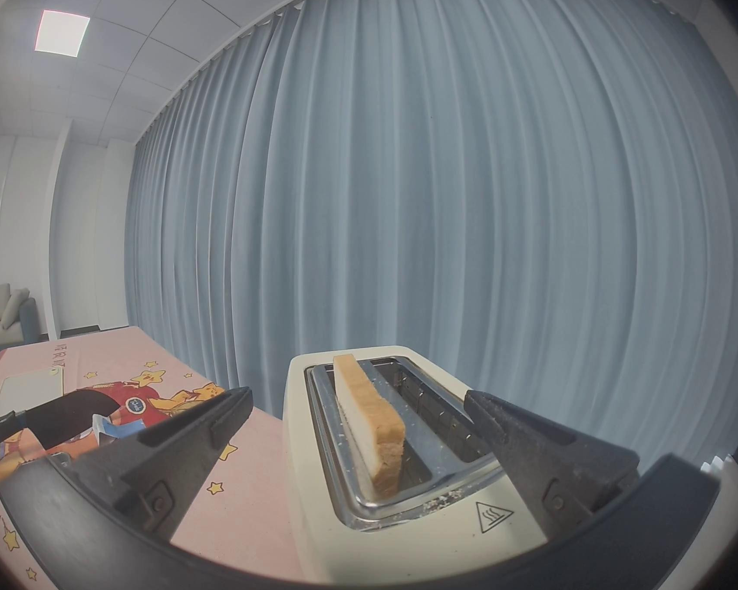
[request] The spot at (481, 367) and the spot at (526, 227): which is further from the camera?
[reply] The spot at (481, 367)
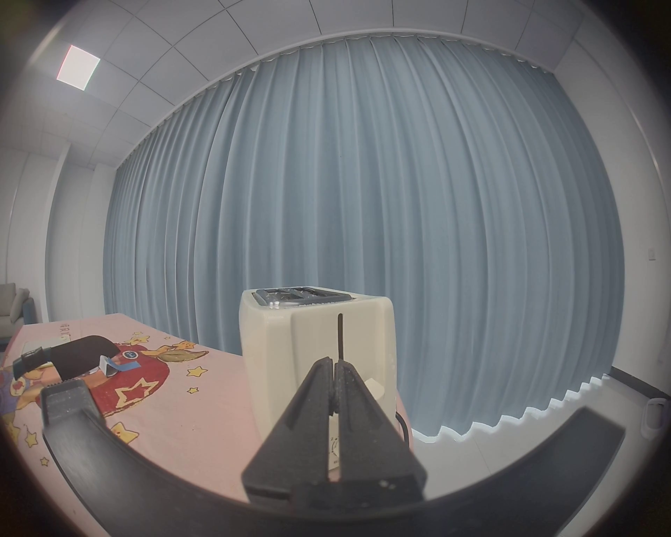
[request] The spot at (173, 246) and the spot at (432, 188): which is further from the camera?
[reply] The spot at (173, 246)
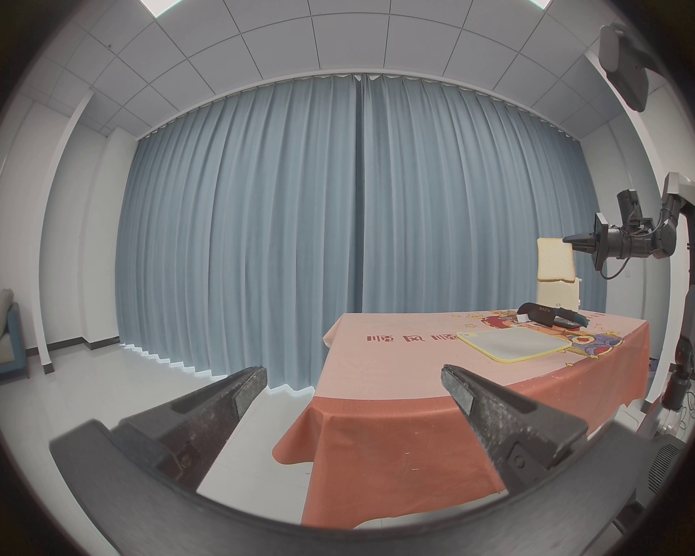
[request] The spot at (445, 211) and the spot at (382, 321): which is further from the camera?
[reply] The spot at (445, 211)
